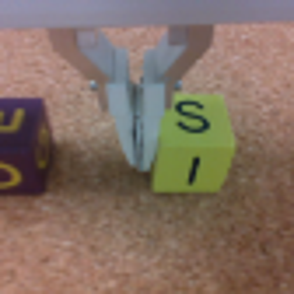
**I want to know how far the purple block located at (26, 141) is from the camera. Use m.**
It's roughly 0.158 m from the lens.

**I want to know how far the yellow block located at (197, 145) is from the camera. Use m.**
It's roughly 0.150 m from the lens.

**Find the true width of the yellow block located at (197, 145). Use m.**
0.030 m, roughly.

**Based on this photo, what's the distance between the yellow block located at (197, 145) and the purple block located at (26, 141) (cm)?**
My estimate is 7.3 cm.

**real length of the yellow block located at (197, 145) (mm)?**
Looks like 44 mm.

